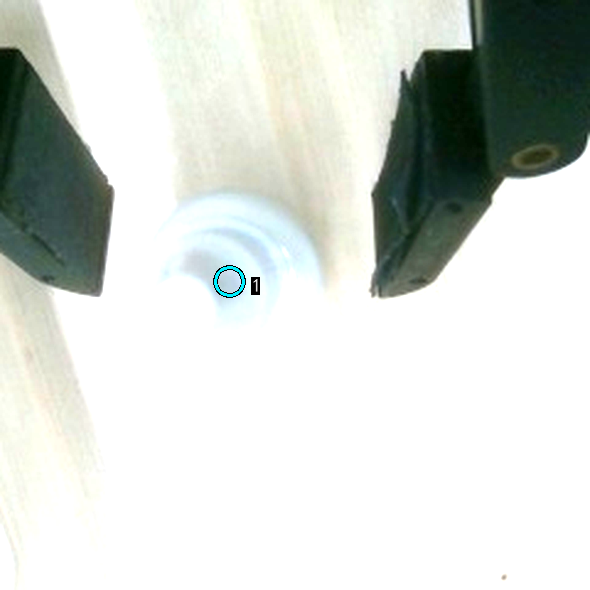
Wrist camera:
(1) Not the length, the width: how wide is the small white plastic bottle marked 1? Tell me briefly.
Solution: It measures about 4.6 centimeters.
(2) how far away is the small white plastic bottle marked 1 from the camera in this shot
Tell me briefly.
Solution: 13.1 centimeters, roughly.
